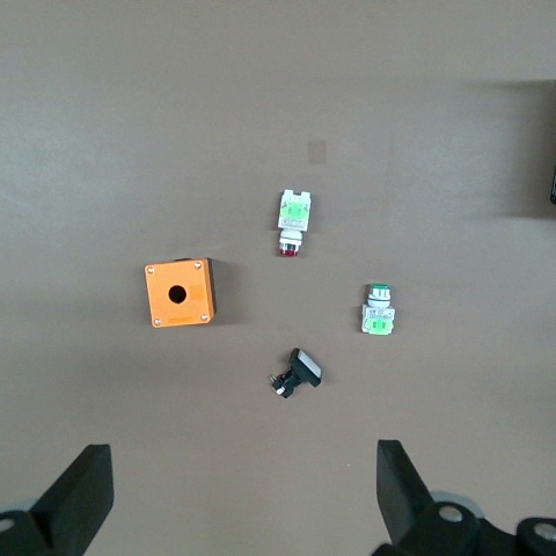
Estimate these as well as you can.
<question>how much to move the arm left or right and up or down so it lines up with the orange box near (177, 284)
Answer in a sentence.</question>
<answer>Depth aside, aligning with the orange box needs a move of 108 mm to the left and 28 mm up.</answer>
